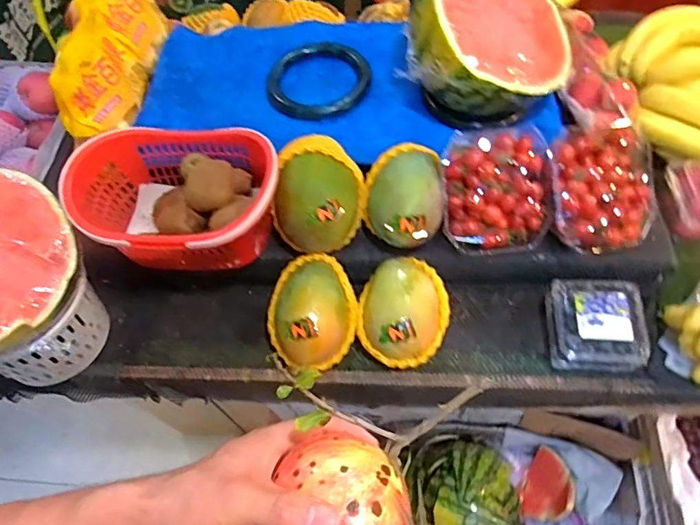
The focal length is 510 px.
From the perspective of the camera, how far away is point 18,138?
883 mm

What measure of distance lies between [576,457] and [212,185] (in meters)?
1.036

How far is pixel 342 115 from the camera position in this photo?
2.406ft

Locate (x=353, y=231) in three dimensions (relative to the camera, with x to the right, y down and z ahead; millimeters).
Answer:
(4, -42, 698)

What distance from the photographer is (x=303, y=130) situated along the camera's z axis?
730 mm

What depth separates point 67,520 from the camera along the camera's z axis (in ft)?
0.992

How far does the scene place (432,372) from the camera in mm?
679

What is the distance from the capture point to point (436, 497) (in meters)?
1.157

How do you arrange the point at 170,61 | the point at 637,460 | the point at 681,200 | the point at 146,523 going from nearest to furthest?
the point at 146,523 < the point at 681,200 < the point at 170,61 < the point at 637,460

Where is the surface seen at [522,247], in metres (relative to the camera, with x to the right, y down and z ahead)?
(0.230, -0.021, 0.677)

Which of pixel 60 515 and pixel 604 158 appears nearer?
pixel 60 515

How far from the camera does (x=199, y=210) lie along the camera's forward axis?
2.063 ft

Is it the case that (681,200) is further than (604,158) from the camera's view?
Yes

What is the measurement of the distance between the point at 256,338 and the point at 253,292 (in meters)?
0.073

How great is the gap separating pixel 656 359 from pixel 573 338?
5.11 inches

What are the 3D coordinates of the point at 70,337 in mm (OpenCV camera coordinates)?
(-364, 97, 660)

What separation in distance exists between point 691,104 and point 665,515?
2.429 ft

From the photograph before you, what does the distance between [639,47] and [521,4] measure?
33.1 centimetres

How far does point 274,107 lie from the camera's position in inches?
29.66

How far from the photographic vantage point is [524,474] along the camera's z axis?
1216 mm

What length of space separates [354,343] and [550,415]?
0.685 meters

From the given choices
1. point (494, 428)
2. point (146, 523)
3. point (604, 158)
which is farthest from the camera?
point (494, 428)

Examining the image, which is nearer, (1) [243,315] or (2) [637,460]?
(1) [243,315]
